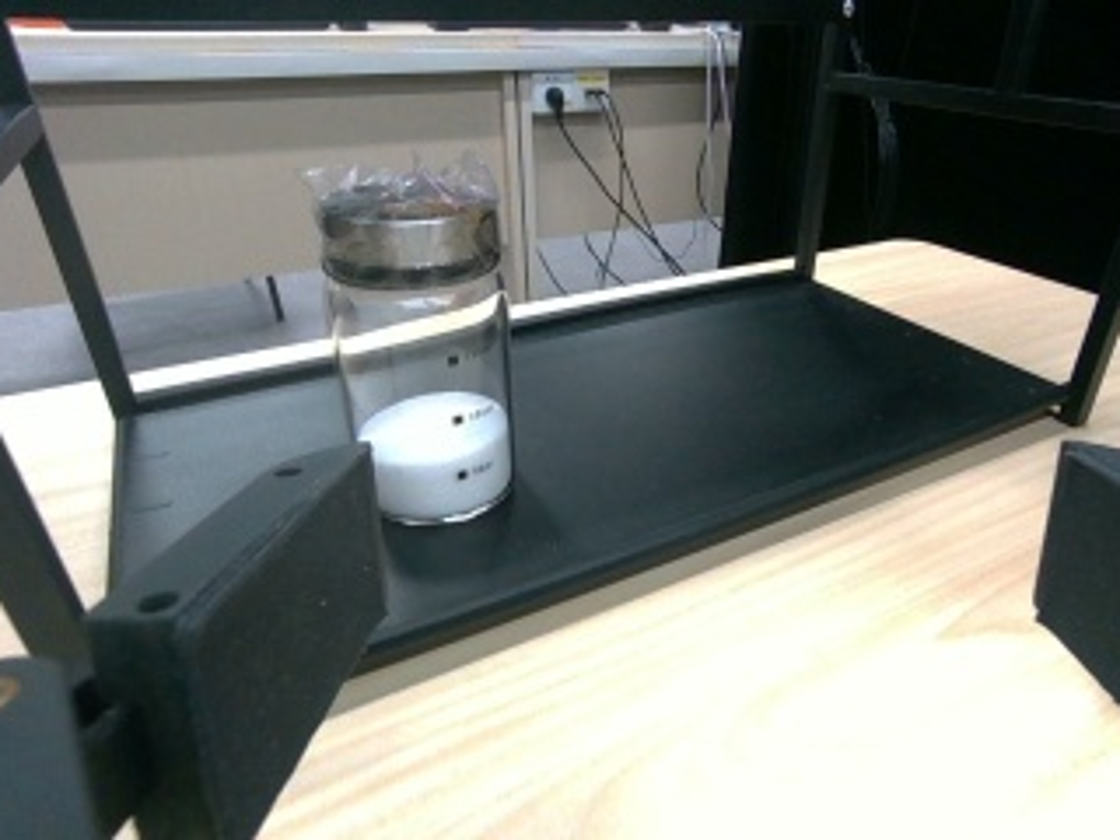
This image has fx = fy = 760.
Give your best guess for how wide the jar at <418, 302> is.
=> approximately 5.3 cm
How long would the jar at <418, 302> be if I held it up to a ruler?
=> approximately 10.5 cm
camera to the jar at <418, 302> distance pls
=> approximately 22.5 cm
